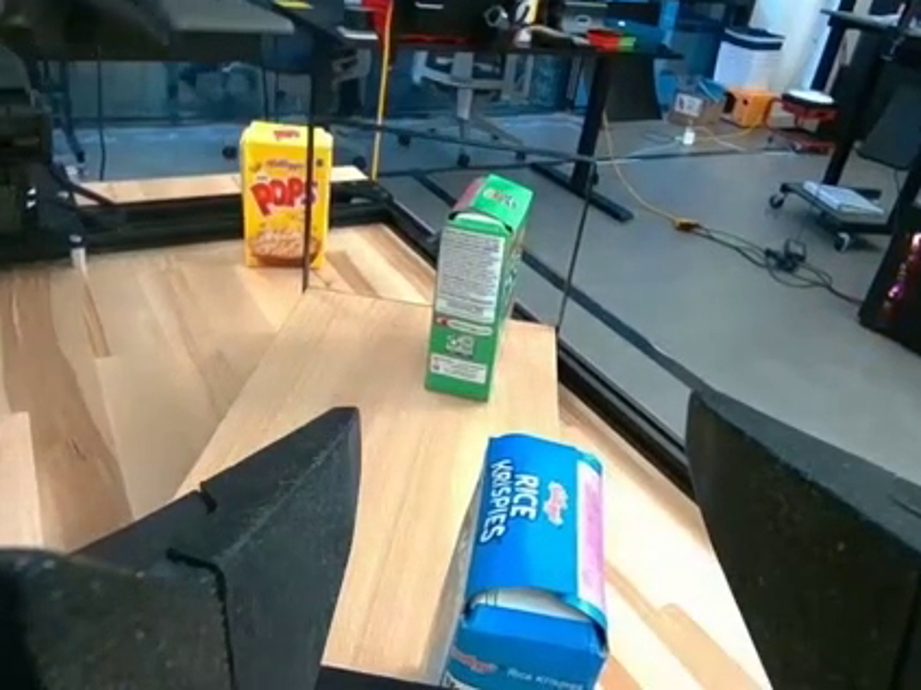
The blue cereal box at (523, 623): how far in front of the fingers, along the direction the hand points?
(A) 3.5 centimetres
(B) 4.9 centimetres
(A)
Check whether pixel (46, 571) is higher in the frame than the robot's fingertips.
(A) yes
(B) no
(B)
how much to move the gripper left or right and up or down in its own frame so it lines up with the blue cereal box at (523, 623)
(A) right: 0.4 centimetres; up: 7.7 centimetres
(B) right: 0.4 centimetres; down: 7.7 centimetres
(B)
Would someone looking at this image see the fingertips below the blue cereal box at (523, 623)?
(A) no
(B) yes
(A)
